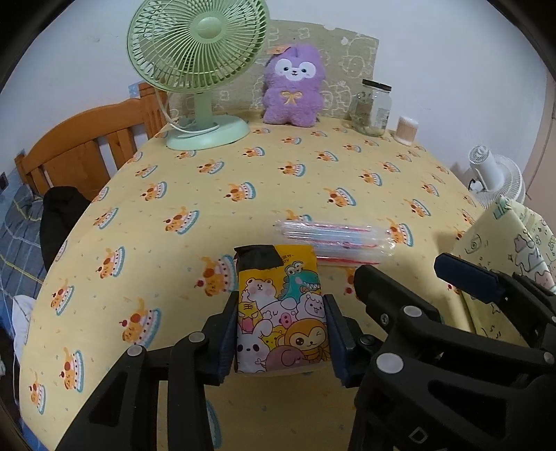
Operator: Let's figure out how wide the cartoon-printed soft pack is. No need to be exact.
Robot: 0.04 metres
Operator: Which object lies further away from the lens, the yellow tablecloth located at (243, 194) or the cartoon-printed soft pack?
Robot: the yellow tablecloth
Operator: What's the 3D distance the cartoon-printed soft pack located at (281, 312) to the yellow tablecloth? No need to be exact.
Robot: 0.17 metres
